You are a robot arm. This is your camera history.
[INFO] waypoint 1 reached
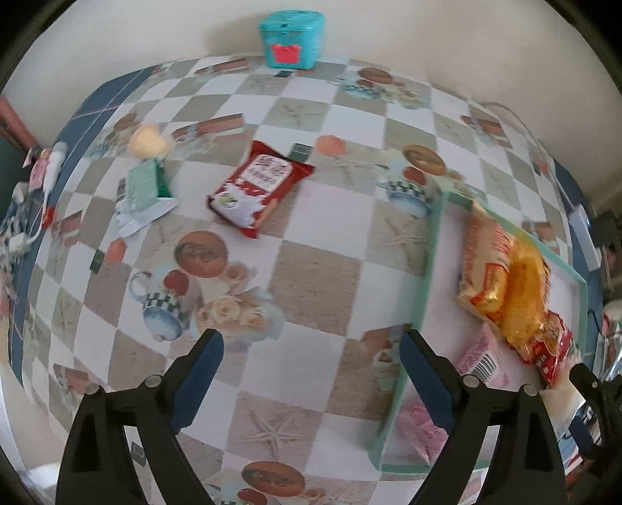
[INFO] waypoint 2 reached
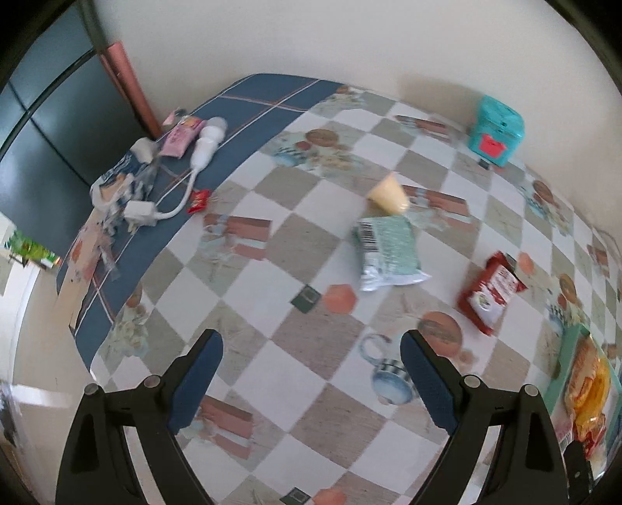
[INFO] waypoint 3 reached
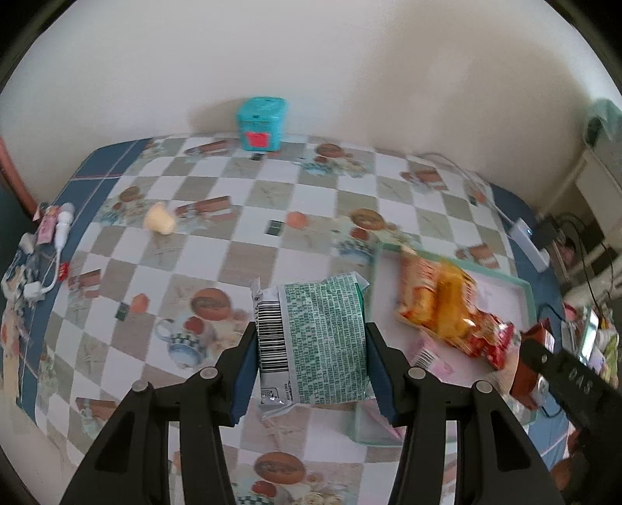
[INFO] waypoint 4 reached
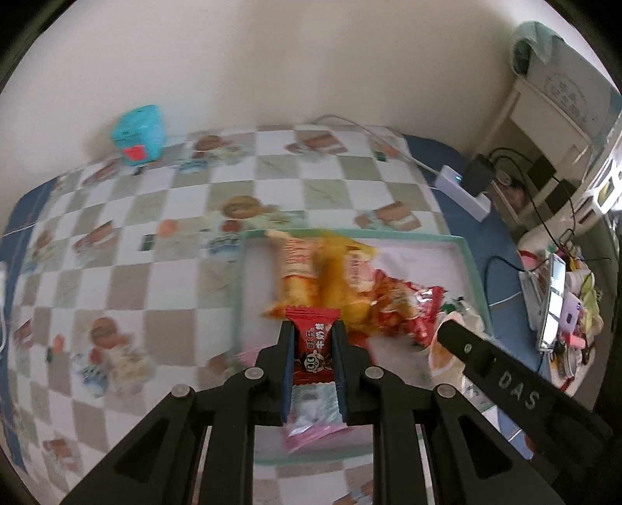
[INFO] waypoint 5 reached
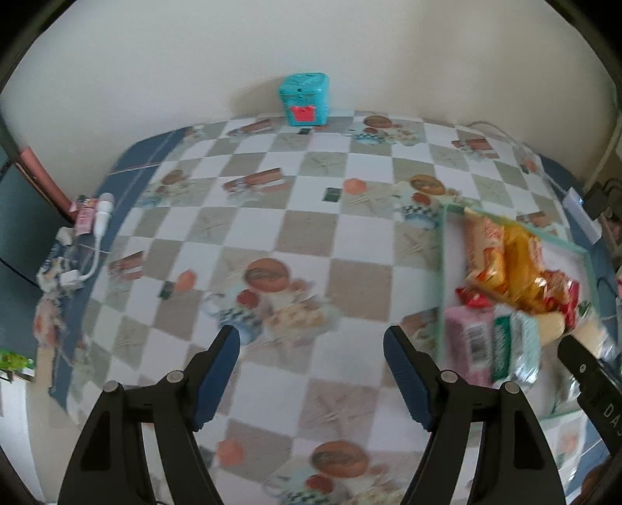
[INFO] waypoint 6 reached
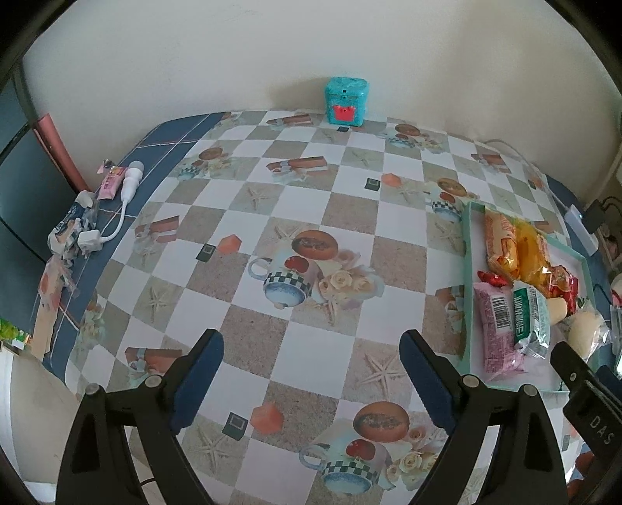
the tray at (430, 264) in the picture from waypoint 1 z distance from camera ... 165 millimeters
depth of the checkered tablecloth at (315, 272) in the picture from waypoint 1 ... 184 millimeters
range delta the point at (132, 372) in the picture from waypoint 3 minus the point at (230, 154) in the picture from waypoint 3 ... -191 millimeters
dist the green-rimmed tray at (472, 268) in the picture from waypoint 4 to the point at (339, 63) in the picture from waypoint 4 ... 392 millimeters
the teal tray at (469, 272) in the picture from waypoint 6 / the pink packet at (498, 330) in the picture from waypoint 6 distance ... 74 millimeters
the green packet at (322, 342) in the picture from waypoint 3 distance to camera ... 101 millimeters
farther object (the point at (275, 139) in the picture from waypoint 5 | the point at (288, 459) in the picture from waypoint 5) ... The point at (275, 139) in the picture from waypoint 5
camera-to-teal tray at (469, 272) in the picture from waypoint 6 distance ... 221 millimeters
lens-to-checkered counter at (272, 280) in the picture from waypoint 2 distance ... 235 millimeters
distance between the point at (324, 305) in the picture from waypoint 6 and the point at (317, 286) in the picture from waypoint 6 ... 23 millimeters
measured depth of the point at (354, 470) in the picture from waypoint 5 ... 154 millimeters
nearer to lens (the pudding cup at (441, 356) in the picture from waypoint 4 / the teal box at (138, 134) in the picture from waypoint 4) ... The pudding cup
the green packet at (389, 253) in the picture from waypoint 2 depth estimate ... 205 millimeters
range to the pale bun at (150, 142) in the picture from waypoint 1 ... 187 millimeters
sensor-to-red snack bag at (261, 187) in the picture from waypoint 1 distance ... 175 millimeters
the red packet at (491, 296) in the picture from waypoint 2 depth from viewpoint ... 178 millimeters
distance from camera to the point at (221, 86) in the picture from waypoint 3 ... 348 millimeters
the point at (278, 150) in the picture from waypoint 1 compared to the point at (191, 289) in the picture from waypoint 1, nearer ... The point at (191, 289) in the picture from waypoint 1
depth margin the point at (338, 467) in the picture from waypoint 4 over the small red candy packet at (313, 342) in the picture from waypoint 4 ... 61 millimeters
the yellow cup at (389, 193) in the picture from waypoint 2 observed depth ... 226 millimeters
